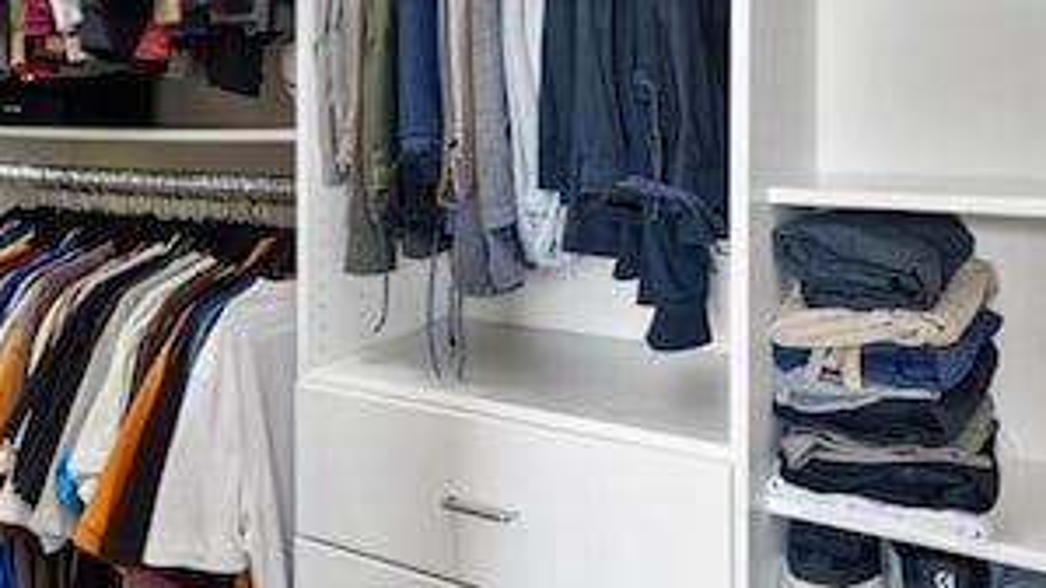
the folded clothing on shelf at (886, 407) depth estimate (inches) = 58.6
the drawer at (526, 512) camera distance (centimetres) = 164.4
